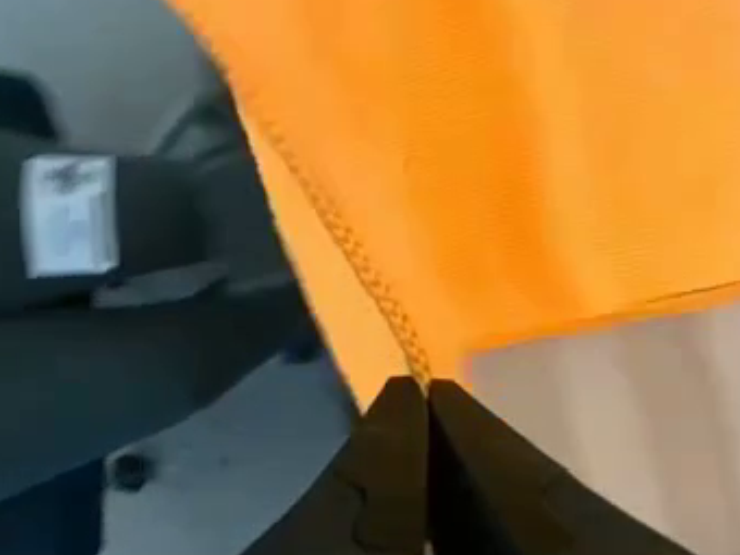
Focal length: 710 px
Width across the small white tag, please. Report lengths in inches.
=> 2.8 inches.
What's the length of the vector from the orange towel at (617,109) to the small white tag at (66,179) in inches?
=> 18.9 inches.
